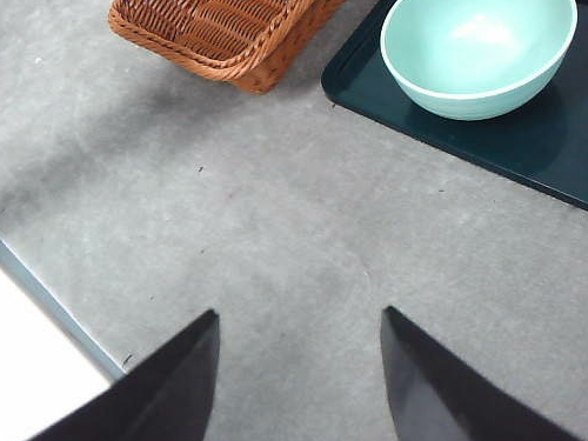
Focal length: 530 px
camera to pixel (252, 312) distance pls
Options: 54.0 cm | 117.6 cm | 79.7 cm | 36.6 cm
36.6 cm
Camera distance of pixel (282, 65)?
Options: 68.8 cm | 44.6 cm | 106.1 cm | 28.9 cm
44.6 cm
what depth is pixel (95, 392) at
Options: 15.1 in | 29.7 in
15.1 in
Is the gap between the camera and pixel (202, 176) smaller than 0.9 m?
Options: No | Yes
Yes
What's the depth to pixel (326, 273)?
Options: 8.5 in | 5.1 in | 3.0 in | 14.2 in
14.2 in
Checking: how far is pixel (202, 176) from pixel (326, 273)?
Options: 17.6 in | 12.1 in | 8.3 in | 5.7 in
5.7 in
